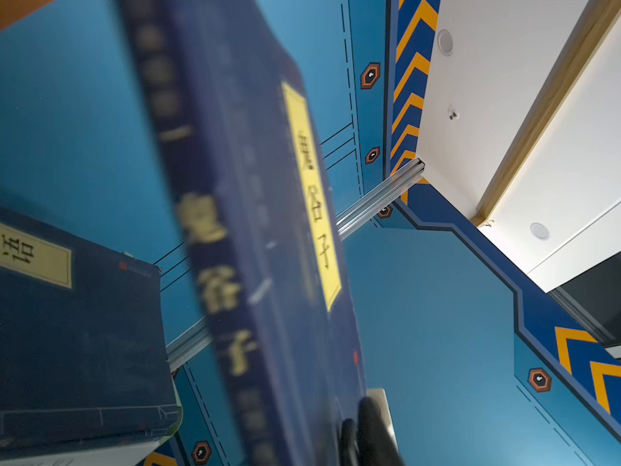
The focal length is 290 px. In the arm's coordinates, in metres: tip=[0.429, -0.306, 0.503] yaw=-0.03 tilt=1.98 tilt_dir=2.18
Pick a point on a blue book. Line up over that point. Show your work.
Blue book: at (35, 330)
Spot straight below the gripper: (327, 418)
Error right in the image ≈ -0.116 m
Error up in the image ≈ 0.062 m
Image right, in the arm's axes = (cos(yaw), sin(yaw)) = (cos(-0.03), sin(-0.03)) = (1.000, -0.030)
Image up, in the arm's axes = (-sin(yaw), cos(yaw)) = (0.030, 1.000)
Move = error right × image right + error up × image up = -0.116 × (1.000, -0.030) + 0.062 × (0.030, 1.000) = (-0.114, 0.065) m
Goal = tip + move = (0.429, -0.306) + (-0.114, 0.065) = (0.315, -0.241) m
Distance to move = √((-0.114)² + 0.065²) = 0.131 m
Lined up before moving (within 0.02 m)? 0.131 ≥ 0.02, so no
